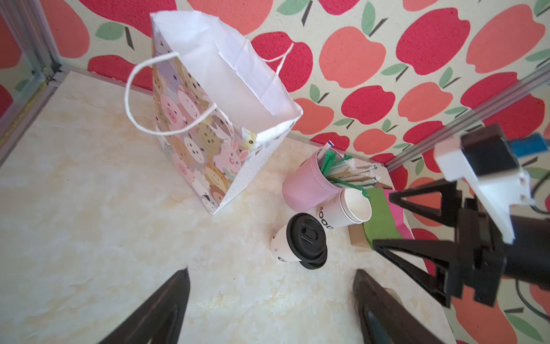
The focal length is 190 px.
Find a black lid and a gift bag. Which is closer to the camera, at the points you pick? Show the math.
Black lid: at (306, 237), depth ≈ 36.7 cm
Gift bag: at (197, 93), depth ≈ 24.2 cm
Compare the depths: 24.2 < 36.7
Answer: gift bag
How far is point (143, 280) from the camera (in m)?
0.33
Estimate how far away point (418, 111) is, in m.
0.68
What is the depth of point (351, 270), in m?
0.53
